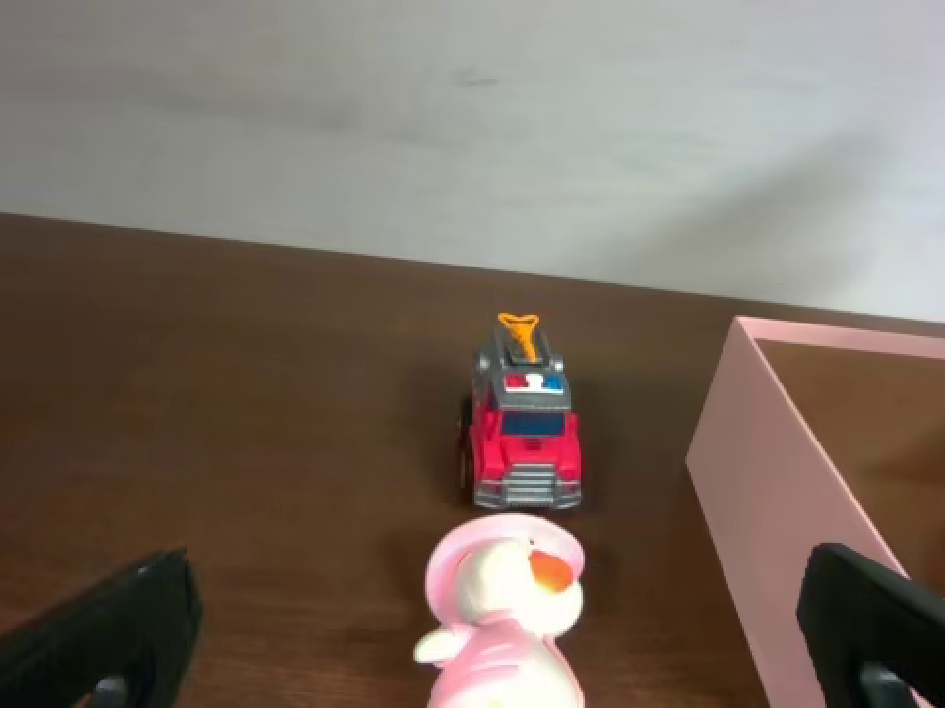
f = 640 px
Query: By how much, and which way, is the pale toy located at x=508, y=559 off to the side of the gripper? I need it in centimeters. Reply in plain English.
Result: 0.3cm right, more or less.
Query: How far is the toy truck located at x=516, y=419 from the end of the gripper fingers? I need it in centimeters. Reply in plain English.
Result: Something like 21.8cm.
Query: How much reach is still needed along the approach axis to get level with the pale toy located at x=508, y=559? I need it in centimeters. Reply in plain English.
Result: About 12.0cm.
